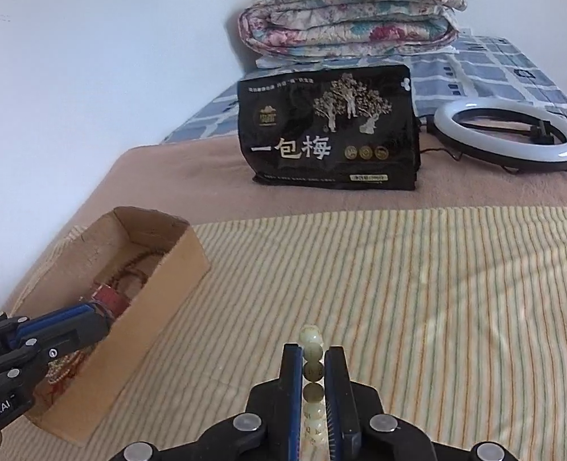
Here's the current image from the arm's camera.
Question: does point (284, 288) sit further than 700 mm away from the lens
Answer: no

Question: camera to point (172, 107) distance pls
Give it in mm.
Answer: about 888 mm

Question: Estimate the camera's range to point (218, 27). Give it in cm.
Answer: about 102.8 cm

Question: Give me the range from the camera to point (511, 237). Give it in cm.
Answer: about 30.4 cm

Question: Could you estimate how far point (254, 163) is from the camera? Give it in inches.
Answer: about 19.2 in

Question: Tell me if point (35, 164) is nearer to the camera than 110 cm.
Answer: yes

